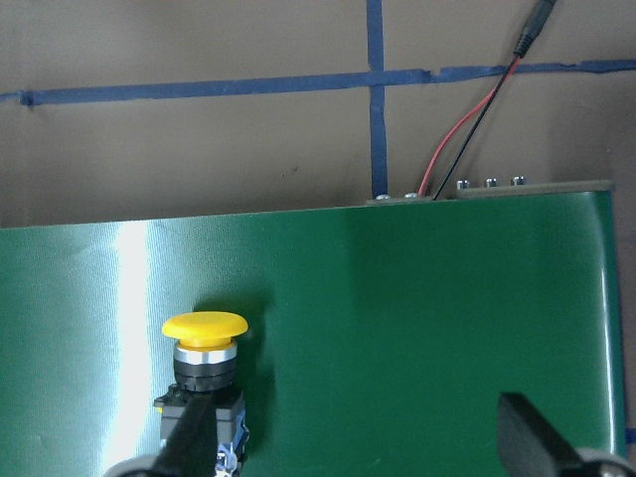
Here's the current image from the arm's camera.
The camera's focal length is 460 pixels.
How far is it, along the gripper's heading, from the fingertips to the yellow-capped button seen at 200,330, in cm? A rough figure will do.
About 7 cm along the axis.
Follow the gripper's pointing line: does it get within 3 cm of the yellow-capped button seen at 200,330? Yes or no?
No
